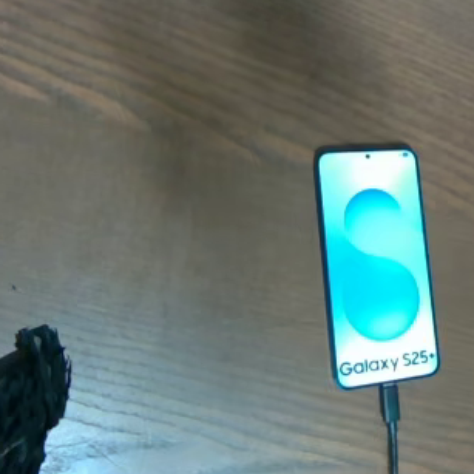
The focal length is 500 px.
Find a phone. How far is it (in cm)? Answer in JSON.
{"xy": [369, 195], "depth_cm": 34.4}
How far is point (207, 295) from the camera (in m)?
0.315
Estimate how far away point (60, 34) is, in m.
0.313
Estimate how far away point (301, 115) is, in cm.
34.7
